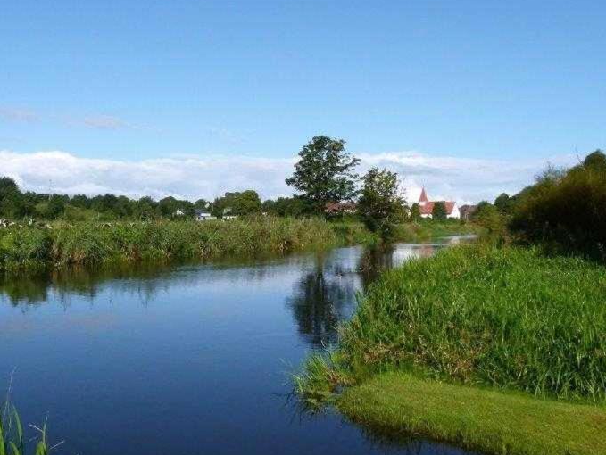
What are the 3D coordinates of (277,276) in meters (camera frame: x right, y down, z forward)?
(-1.15, 2.13, 29.83)

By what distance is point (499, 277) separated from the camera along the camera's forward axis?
1526 centimetres

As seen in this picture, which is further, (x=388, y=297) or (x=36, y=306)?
(x=36, y=306)

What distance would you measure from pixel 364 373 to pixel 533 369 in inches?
110

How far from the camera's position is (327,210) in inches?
2551

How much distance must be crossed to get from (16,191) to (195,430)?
65.0m

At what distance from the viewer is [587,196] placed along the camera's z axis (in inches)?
924

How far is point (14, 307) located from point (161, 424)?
1195cm

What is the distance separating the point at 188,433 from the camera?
9996 mm

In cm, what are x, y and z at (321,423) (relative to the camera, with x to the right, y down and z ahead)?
(28, 298, 1044)

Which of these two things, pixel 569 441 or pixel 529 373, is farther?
pixel 529 373

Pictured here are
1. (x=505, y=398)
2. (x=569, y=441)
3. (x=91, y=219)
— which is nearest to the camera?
(x=569, y=441)

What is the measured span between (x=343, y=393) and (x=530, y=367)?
294 cm

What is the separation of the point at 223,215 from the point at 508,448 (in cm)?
6460

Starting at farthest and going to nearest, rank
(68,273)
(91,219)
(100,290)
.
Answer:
(91,219)
(68,273)
(100,290)

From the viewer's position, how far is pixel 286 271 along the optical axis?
31.7 m

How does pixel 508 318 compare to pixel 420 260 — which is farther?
pixel 420 260

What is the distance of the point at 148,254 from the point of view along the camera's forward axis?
36076mm

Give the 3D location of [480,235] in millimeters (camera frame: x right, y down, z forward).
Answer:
(6962, 329, 27356)

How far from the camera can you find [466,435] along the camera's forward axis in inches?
366

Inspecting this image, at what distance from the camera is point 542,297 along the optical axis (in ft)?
42.2

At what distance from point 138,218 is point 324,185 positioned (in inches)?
989

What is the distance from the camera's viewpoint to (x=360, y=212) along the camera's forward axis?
2295 inches
